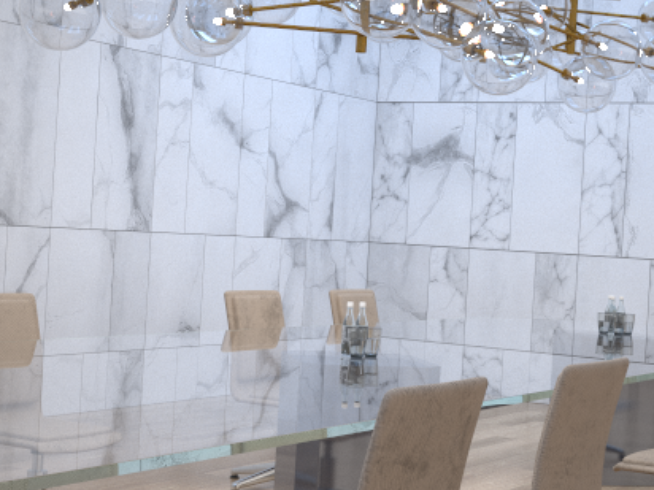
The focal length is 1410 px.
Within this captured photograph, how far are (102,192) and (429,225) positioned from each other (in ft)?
11.8

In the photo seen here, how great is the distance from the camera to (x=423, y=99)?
1226 centimetres

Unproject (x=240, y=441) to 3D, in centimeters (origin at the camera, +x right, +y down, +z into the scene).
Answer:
(-20, 45, 327)

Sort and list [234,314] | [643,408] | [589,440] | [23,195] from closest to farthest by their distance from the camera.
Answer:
[589,440] → [234,314] → [643,408] → [23,195]

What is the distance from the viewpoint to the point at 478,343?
264 inches

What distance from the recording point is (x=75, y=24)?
493cm

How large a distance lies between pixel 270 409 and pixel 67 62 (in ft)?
19.0

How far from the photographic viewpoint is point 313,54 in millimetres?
11621

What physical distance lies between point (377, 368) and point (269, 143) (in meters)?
6.13

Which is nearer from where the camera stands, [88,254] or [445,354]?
[445,354]

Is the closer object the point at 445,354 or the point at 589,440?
the point at 589,440

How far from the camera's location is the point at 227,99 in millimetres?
10667

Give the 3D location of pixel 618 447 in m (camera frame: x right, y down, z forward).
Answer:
(1.63, 1.13, 7.80)

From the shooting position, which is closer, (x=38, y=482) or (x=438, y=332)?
(x=38, y=482)

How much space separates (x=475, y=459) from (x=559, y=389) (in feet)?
15.3

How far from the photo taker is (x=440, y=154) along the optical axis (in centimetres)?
1216

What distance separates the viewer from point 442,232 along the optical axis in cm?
1214

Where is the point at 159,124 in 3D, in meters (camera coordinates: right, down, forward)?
(-1.18, -0.85, 10.02)

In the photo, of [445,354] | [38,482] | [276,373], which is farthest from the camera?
[445,354]

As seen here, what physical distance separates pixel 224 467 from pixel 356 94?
5.16 meters

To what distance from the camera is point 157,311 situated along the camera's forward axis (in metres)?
10.1

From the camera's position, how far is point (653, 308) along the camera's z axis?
36.4ft

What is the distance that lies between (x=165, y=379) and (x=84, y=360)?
0.57 metres
